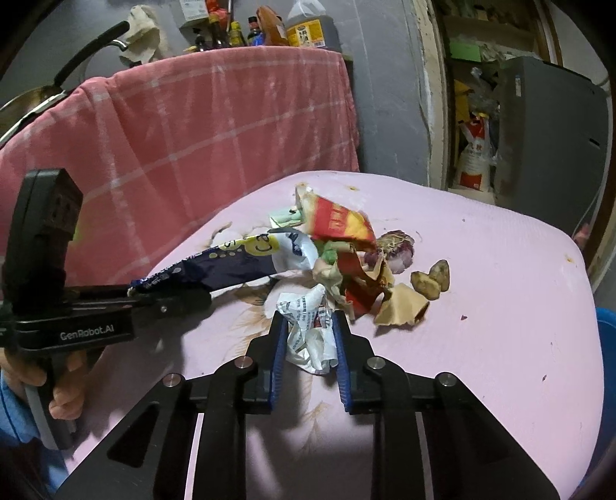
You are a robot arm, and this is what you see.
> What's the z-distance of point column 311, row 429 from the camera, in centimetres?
approx. 8.9cm
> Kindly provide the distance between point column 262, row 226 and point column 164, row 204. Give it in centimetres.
approx. 14.4cm
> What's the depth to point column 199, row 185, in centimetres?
approx. 29.8cm
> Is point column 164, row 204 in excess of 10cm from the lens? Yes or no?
yes
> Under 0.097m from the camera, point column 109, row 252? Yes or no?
no
